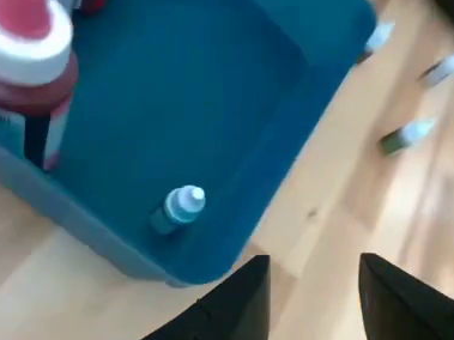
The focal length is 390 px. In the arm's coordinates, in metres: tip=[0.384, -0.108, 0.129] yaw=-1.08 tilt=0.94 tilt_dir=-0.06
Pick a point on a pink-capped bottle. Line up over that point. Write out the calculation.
Pink-capped bottle: at (14, 56)
Spot straight below the gripper: (158, 321)
Gap right in the image ≈ -0.086 m
Gap up in the image ≈ 0.058 m
Image right, in the arm's axes = (cos(yaw), sin(yaw)) = (cos(-1.08), sin(-1.08)) = (0.471, -0.882)
Image up, in the arm's axes = (-sin(yaw), cos(yaw)) = (0.882, 0.471)
Move = gap right × image right + gap up × image up = -0.086 × (0.471, -0.882) + 0.058 × (0.882, 0.471) = (0.011, 0.103) m
Goal = tip + move = (0.384, -0.108) + (0.011, 0.103) = (0.395, -0.005) m
Length of the move = √(0.011² + 0.103²) = 0.104 m
Lined up before the move (within 0.02 m)? 0.104 ≥ 0.02, so no
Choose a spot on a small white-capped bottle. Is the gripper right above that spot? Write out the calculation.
Small white-capped bottle: at (180, 208)
Spot straight below the gripper: (158, 321)
Gap right in the image ≈ -0.011 m (measured in the arm's xy plane; from this camera angle, the point appears right of the landing spot)
Gap up in the image ≈ 0.047 m
Image right, in the arm's axes = (cos(yaw), sin(yaw)) = (cos(-1.08), sin(-1.08)) = (0.471, -0.882)
Image up, in the arm's axes = (-sin(yaw), cos(yaw)) = (0.882, 0.471)
Move = gap right × image right + gap up × image up = -0.011 × (0.471, -0.882) + 0.047 × (0.882, 0.471) = (0.036, 0.032) m
Goal = tip + move = (0.384, -0.108) + (0.036, 0.032) = (0.420, -0.076) m
Length of the move = √(0.036² + 0.032²) = 0.048 m
Lined up (within 0.02 m)? 0.048 ≥ 0.02, so no
